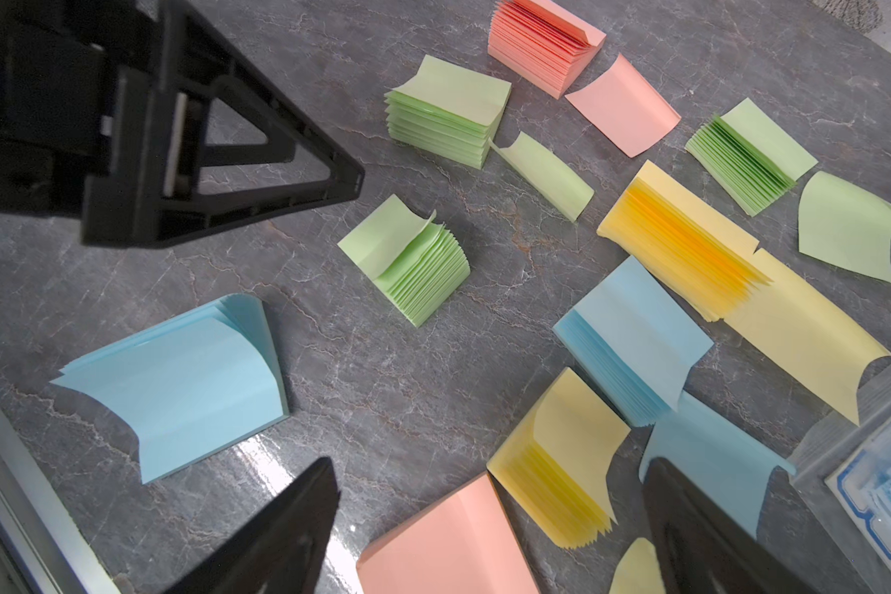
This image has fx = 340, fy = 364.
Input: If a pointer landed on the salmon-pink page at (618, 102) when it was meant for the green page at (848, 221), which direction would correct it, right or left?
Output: Right.
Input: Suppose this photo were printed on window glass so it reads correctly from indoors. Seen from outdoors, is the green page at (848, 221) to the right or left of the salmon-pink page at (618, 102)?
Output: Left.
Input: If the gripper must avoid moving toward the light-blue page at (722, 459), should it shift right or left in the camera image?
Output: Left.
